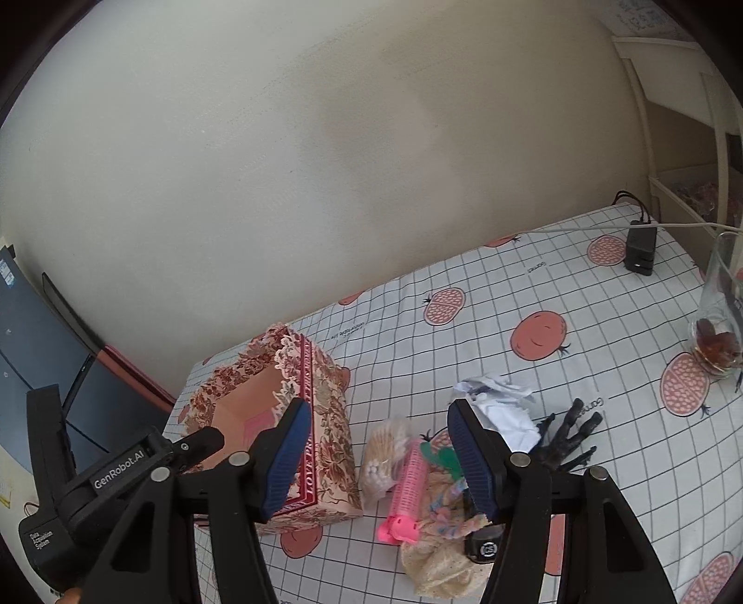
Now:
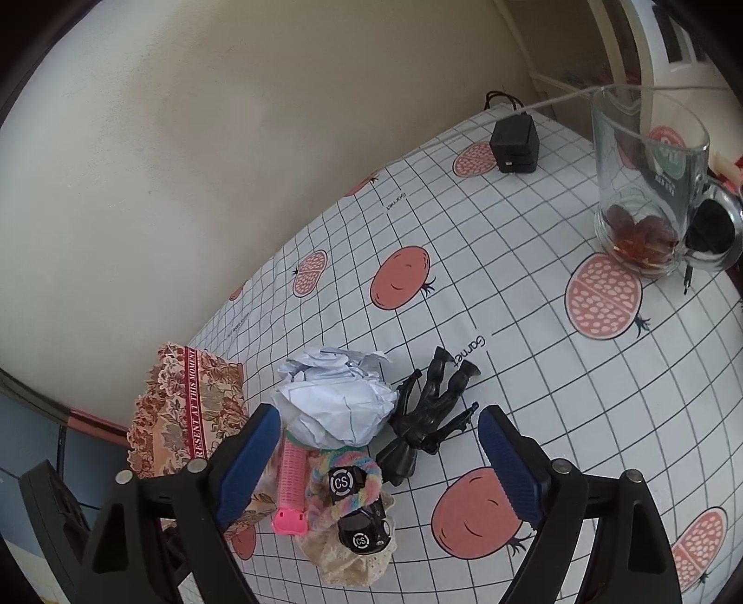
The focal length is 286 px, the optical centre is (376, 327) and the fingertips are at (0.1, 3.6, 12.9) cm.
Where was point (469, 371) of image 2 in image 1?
[597, 421]
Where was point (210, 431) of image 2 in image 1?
[320, 426]
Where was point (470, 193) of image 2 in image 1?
[601, 279]
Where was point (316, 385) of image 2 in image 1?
[505, 406]
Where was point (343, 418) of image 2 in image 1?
[519, 439]
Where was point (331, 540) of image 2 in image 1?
[446, 550]
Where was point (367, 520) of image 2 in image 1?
[500, 531]
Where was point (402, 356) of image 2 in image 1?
[537, 401]
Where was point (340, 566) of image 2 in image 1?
[448, 575]
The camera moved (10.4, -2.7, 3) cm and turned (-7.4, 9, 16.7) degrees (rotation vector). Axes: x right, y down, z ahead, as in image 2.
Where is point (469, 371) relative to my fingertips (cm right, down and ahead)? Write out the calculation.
Match in image 1: (597, 421)
Lens distortion: too large to triangulate
Estimated depth ≈ 17.7 cm
Right of the camera ≈ 6.0 cm
Down from the camera ≈ 2.9 cm
Offset = (right, down, depth) - fingertips = (6.0, 2.9, 17.7) - (0.1, 3.6, 12.9) = (5.9, -0.7, 4.8) cm
Between the fingers? no
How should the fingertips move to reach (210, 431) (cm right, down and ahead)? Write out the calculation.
Match in image 1: (320, 426)
Lens distortion: too large to triangulate
Estimated depth ≈ 26.0 cm
Right of the camera ≈ -18.2 cm
Down from the camera ≈ 11.4 cm
Offset = (right, down, depth) - fingertips = (-18.2, 11.4, 26.0) - (0.1, 3.6, 12.9) = (-18.3, 7.8, 13.1) cm
Between the fingers? no
